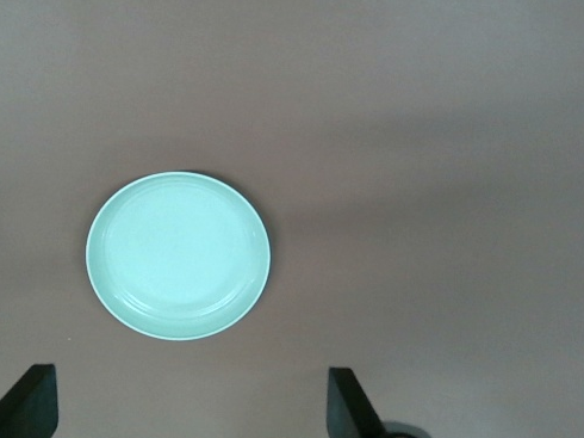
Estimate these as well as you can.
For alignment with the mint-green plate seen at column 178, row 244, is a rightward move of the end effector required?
no

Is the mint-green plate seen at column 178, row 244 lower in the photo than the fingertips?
no

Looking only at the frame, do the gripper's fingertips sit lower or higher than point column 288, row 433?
higher

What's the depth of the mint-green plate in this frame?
51.7 centimetres

